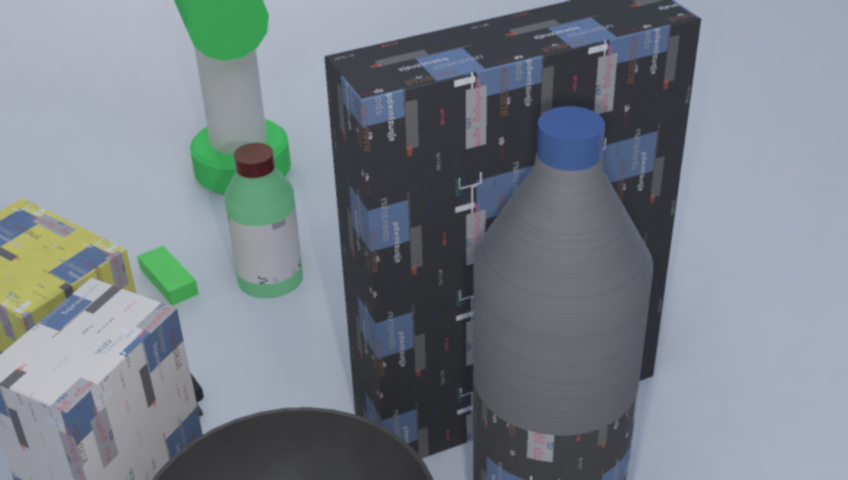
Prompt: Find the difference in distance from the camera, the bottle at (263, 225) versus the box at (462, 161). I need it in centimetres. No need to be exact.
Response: 23 cm.

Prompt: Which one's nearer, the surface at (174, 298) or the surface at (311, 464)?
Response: The surface at (311, 464).

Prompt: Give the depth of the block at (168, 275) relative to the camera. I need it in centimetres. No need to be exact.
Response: 91 cm.

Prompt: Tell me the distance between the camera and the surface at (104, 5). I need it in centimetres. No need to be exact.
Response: 135 cm.

